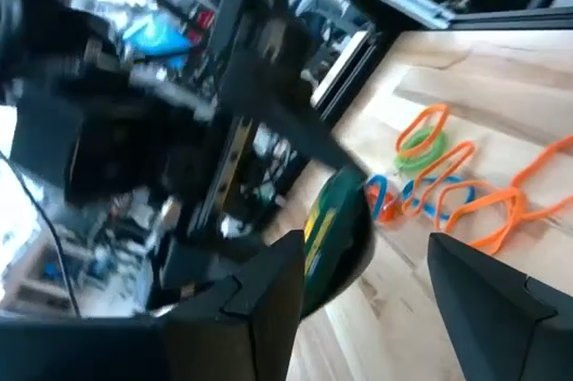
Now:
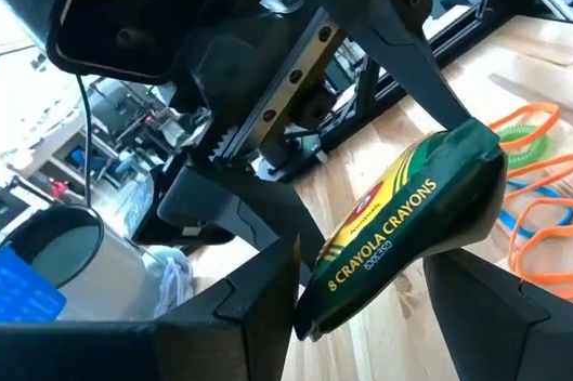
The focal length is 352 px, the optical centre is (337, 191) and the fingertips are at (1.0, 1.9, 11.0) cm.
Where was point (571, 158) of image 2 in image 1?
[462, 146]
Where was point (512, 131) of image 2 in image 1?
[419, 135]
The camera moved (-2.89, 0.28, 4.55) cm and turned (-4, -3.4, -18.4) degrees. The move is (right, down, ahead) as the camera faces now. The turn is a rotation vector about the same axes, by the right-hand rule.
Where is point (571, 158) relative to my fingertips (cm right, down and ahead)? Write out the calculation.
In image 1: (462, 146)
Lens distortion: small
Without the rotation = (462, 146) rotated by (4, 3.4, 18.4) degrees = (499, 167)
Shift in x = 499 - 571 = -72 px
Pixels from centre = 499 - 337 = 162 px
Depth = (focal length * move right - pixels from centre * move ahead) / shift = (352 * (-2.89) - 162 * 4.55) / (-72) = (-1017.28 - 737.1) / (-72) = -1754.38 / (-72) = 24.4 cm
Right of the camera: about 16.4 cm
Down from the camera: about -2.3 cm
Offset = (right, down, depth) - fingertips = (16.4, -2.3, 24.4) - (1.0, 1.9, 11.0) = (15.4, -4.2, 13.4) cm
If I closed now, would that point be between the fingertips? no
